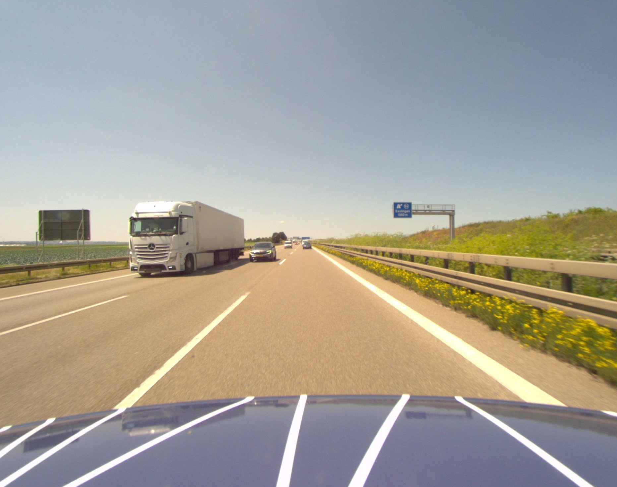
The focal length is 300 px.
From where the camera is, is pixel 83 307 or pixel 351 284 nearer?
pixel 83 307

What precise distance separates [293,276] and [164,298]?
6.04 meters

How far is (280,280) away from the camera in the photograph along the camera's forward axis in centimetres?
1304

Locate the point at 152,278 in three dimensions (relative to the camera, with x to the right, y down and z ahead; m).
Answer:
(-7.82, 1.76, 14.93)

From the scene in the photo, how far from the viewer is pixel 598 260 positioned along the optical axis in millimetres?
5310

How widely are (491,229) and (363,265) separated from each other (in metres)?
47.3

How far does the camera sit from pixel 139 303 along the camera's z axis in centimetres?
856

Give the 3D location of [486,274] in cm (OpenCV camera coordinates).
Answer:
(397, 71, 683)

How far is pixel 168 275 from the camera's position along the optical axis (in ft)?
53.0

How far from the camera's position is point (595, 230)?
106 feet

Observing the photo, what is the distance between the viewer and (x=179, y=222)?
48.6 ft

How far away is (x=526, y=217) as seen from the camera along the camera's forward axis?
56.4 m

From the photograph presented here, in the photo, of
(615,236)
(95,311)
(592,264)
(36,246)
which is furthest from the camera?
(615,236)

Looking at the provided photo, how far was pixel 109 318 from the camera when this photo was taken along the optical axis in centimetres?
698

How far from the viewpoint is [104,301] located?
9.13 meters

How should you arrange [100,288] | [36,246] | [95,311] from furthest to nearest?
[36,246] → [100,288] → [95,311]

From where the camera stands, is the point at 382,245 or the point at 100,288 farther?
the point at 382,245

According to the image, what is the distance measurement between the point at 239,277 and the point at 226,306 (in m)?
6.72

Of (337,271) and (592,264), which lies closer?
(592,264)

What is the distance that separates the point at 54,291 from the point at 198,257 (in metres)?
7.39

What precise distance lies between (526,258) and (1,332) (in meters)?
10.8

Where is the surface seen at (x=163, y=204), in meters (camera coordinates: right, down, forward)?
(-7.36, -1.98, 15.20)

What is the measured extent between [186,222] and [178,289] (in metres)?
4.88
